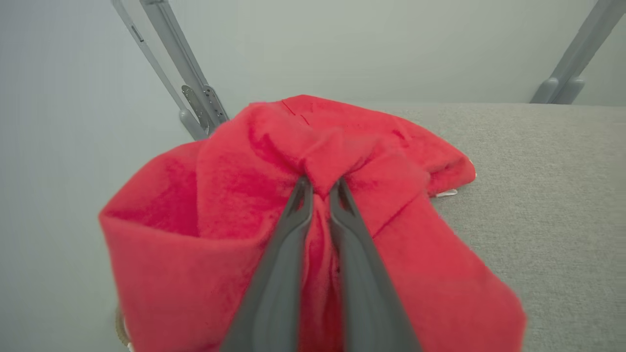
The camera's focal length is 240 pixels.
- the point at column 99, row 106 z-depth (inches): 16.2
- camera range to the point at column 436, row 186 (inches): 9.1
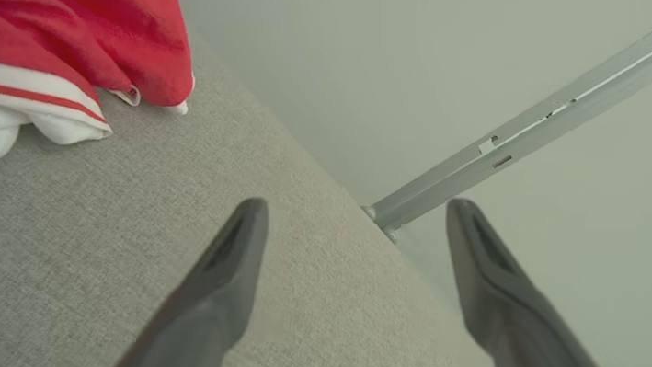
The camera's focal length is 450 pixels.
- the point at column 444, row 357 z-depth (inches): 16.9
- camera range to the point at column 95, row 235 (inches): 8.2
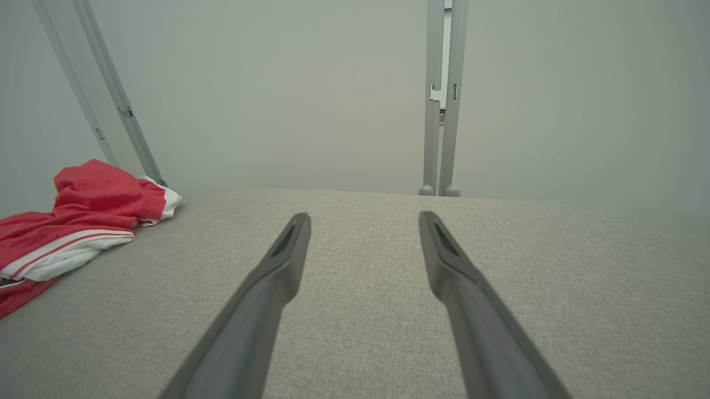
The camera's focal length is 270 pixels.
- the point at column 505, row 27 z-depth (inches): 21.9
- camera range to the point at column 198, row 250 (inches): 13.6
